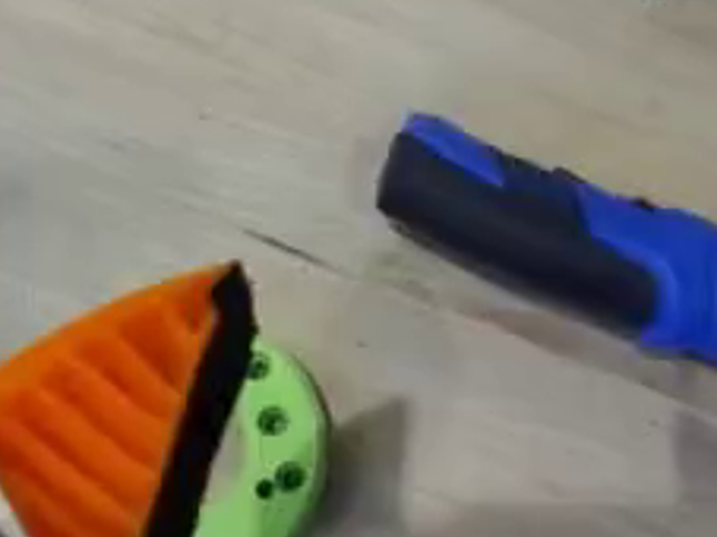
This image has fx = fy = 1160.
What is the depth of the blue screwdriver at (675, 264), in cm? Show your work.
Physical span ≈ 4.7 cm
Edge pixels: (642, 347), (696, 215)
Apparent span = √((696 - 642)² + (347 - 215)²) = 143 px
Depth = focal length · physical span / apparent span = 1160 · 4.7 / 143 = 38.1 cm
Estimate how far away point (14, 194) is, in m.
0.409
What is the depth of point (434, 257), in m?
0.414
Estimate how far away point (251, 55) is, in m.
0.429
